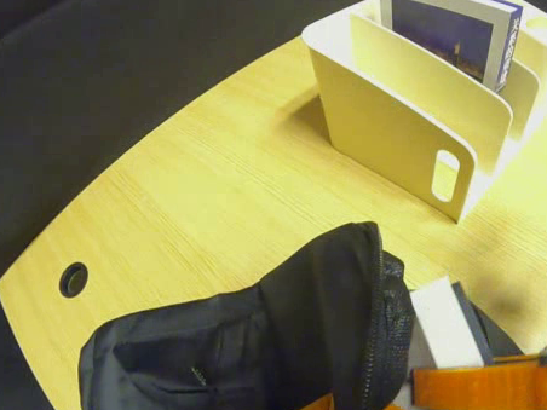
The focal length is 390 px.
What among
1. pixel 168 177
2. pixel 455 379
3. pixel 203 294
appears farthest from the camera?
pixel 168 177

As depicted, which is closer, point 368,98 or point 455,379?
point 455,379

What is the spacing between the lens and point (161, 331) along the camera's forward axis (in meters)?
0.374

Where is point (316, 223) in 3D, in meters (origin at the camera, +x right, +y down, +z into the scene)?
(0.053, 0.026, 0.478)

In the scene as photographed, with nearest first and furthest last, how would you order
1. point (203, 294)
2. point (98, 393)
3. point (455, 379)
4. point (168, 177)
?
1. point (455, 379)
2. point (98, 393)
3. point (203, 294)
4. point (168, 177)

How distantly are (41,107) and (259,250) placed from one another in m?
0.391

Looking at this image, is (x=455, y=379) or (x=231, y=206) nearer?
(x=455, y=379)

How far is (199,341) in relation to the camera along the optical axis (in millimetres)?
363

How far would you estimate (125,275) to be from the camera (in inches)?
19.65

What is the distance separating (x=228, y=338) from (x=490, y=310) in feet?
0.930

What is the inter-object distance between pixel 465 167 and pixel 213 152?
378mm

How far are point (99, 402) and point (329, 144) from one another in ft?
1.565

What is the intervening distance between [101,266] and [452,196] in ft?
1.580

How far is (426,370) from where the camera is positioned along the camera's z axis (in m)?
0.175

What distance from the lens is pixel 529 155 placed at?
0.467 meters

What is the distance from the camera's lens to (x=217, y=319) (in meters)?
0.378

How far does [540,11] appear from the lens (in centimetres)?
45.3

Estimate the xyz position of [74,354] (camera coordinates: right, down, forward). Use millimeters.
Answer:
(-282, 215, 442)

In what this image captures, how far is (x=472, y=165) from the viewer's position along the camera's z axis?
13.25 inches

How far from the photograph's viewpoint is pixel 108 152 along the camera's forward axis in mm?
616

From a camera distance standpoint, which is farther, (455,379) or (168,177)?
(168,177)

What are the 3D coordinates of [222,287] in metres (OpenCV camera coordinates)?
(-0.064, 0.110, 0.452)

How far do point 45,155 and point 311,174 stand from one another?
1.341 feet
